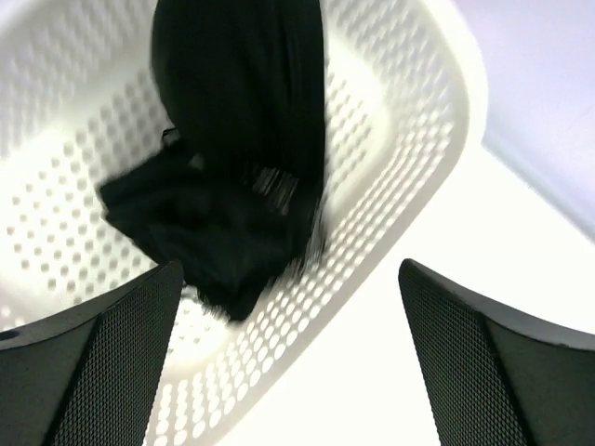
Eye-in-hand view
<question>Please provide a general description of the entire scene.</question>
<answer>A white basket with many small holes occupies much of the view, and a crumpled black fabric item lies inside it. Two dark gripper fingers extend into the frame from the lower left and lower right. The area outside the basket is mostly bright white, with a pale lavender area at the upper right.</answer>
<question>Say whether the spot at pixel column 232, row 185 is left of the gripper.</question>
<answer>yes</answer>
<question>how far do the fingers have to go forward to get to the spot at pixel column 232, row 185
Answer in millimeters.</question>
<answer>94</answer>
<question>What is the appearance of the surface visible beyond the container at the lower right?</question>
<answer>The surface is plain and bright white.</answer>
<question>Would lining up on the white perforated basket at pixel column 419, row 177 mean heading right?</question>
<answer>yes</answer>
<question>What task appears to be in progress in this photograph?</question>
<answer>Possibly handling laundry.</answer>
